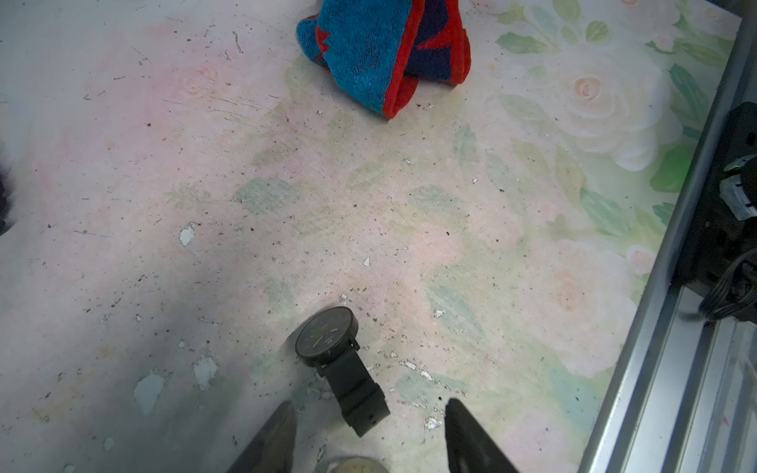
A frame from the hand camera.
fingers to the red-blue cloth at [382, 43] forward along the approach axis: 17.7 centimeters
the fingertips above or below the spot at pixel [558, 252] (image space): Below
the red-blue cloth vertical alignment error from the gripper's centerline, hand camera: Up: 12.9 centimeters
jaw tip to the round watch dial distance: 6.8 centimeters
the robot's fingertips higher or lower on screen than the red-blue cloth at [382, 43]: Lower
